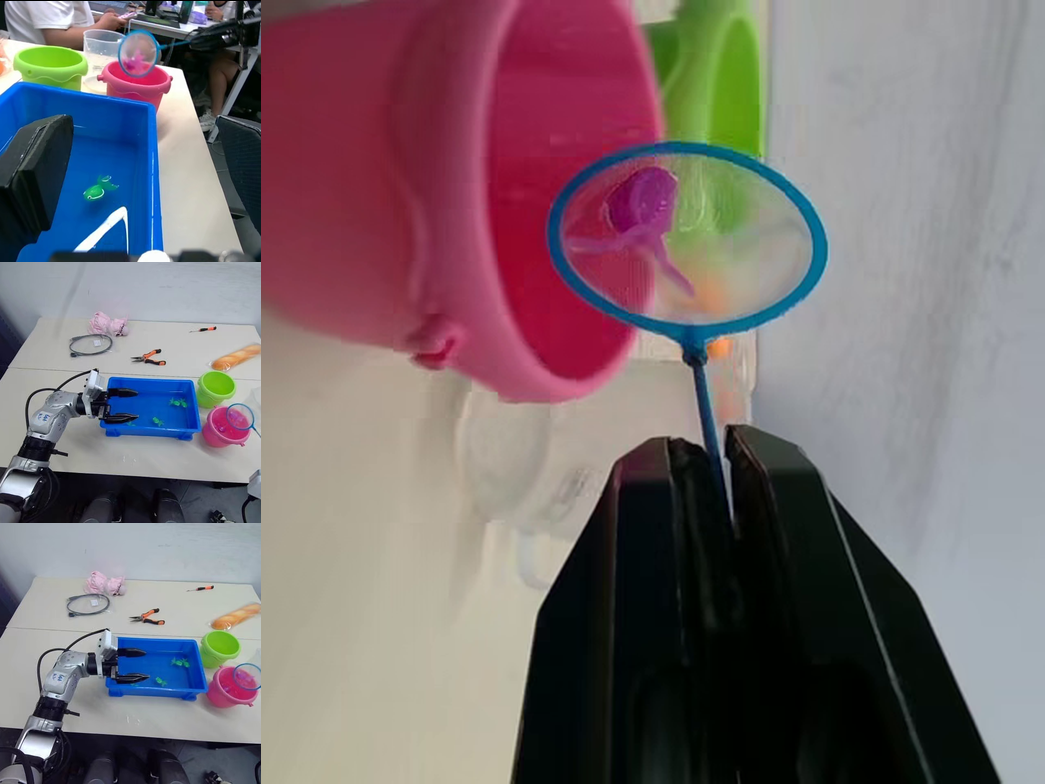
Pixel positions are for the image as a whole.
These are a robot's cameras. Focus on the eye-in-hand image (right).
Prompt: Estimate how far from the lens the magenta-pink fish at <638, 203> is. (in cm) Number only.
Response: 15.9

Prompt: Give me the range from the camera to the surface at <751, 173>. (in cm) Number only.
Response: 18.0

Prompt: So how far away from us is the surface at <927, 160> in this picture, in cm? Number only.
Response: 63.5

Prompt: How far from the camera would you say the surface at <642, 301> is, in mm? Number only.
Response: 149

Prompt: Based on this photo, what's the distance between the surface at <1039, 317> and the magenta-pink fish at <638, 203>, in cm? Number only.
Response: 64.5

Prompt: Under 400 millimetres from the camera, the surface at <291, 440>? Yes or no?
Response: Yes.

